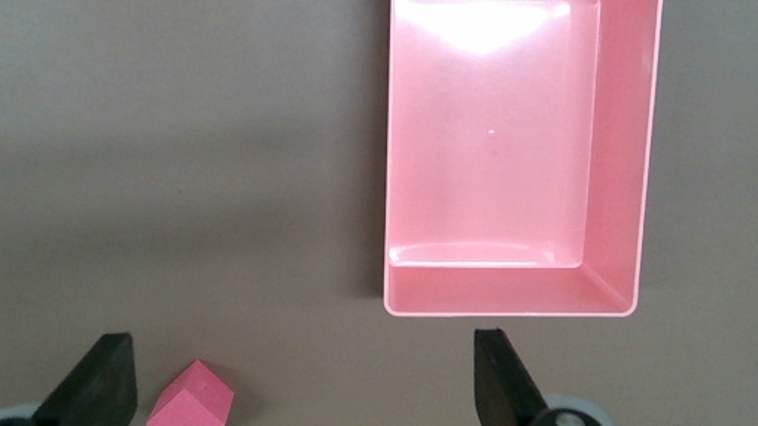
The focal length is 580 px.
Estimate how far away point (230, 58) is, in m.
0.61
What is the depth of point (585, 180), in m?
0.63
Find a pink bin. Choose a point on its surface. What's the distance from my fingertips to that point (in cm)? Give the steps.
Where the fingertips would meet: pixel (305, 338), depth ≈ 16.4 cm
Pink bin: pixel (645, 143), depth ≈ 53.0 cm
Ahead = object depth − fingertip depth = 53.0 − 16.4 = 36.6 cm
Right of the fingertips ≈ 29.1 cm
Down from the fingertips ≈ -4.6 cm
Total distance = √(ahead² + right² + down²) = √(36.6² + 29.1² + (-4.6)²) = 47.0 cm
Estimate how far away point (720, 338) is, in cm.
65.9
